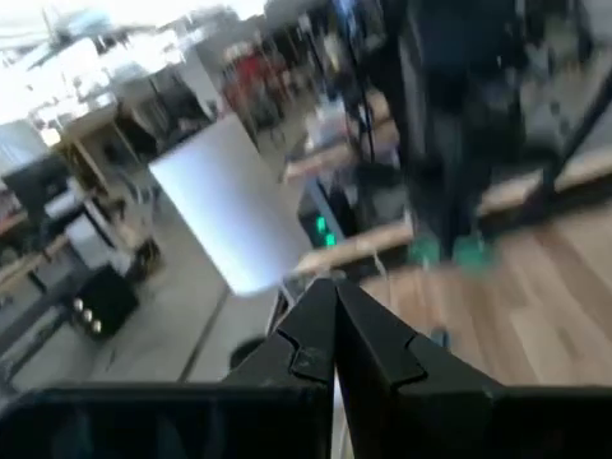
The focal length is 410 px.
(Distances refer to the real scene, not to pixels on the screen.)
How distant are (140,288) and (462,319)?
4094 mm

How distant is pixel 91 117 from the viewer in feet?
15.533

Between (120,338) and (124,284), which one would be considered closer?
(120,338)

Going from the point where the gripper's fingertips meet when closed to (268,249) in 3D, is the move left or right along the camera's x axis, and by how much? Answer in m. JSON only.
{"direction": "left", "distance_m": 0.067}

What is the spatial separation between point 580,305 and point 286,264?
0.422 metres

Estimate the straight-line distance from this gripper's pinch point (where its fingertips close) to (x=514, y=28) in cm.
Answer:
27.9

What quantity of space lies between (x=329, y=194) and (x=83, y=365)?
253.8 cm

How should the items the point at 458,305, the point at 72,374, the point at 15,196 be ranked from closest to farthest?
the point at 458,305
the point at 72,374
the point at 15,196

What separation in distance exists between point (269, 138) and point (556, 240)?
185.04 inches

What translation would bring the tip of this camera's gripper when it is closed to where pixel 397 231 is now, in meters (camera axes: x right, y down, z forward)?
(0.201, -0.015, 0.849)

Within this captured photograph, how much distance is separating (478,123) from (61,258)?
4.505 metres

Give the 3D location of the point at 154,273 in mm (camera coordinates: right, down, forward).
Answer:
(-1620, 471, 4389)

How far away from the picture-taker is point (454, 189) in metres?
0.356

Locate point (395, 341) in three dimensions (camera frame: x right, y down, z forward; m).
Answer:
(0.015, 0.019, 0.071)

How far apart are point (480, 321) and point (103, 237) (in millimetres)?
4650

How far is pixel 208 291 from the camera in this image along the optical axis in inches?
133.69

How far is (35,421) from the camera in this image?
0.112 ft

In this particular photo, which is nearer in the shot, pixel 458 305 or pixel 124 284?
pixel 458 305

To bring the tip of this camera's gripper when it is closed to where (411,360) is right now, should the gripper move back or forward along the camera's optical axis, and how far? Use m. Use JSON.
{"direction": "back", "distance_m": 0.045}

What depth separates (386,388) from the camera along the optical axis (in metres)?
0.064

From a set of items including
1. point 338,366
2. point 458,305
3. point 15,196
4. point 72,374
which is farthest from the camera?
point 15,196

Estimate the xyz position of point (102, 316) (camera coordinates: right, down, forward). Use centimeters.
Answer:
(-174.7, 74.9, 349.5)

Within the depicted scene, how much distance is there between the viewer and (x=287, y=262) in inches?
25.88

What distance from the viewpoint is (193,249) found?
450.4 centimetres

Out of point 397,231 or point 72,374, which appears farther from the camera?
point 72,374

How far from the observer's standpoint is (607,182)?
2.457ft

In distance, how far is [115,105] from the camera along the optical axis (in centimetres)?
477.6
